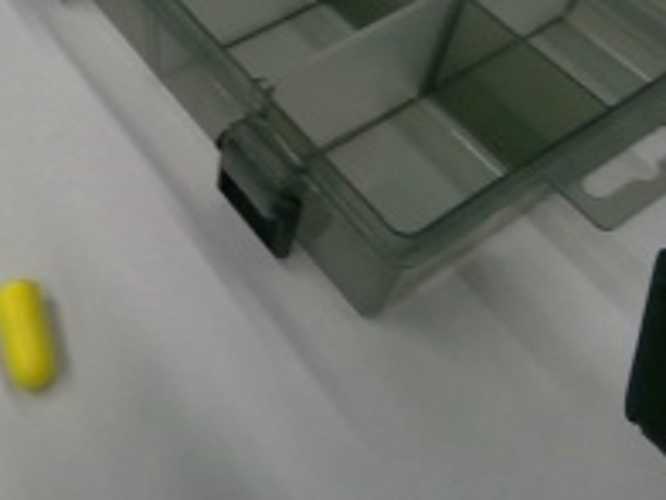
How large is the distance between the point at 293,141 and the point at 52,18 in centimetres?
11.3

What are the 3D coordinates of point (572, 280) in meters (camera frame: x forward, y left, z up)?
(0.203, -0.059, -0.007)

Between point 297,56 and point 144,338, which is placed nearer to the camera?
point 144,338

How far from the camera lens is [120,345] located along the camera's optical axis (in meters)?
0.173

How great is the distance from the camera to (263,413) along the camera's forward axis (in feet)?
0.562

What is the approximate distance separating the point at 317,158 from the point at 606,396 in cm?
8.9

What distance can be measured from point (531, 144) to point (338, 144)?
50mm

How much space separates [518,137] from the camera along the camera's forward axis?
8.07 inches

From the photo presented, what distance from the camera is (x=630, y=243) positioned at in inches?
8.37

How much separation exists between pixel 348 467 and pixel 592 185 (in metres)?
0.086

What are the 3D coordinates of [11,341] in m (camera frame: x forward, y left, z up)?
(0.160, 0.073, -0.021)

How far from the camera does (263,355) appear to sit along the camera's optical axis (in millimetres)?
178

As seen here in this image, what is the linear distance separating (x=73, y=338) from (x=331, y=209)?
7.0 centimetres

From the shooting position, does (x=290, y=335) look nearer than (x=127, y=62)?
Yes

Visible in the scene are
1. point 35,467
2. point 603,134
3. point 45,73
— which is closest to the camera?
point 35,467

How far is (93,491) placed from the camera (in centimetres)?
15.6

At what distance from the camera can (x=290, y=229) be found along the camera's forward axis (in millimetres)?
178

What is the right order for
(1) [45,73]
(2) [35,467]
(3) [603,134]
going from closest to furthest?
(2) [35,467] → (3) [603,134] → (1) [45,73]

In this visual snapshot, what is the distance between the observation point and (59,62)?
214mm

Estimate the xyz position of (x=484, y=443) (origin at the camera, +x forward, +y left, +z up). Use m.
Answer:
(0.177, -0.033, -0.043)

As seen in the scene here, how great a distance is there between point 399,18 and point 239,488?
0.116 m

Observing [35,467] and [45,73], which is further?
[45,73]

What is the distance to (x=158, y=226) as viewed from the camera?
19.1 centimetres
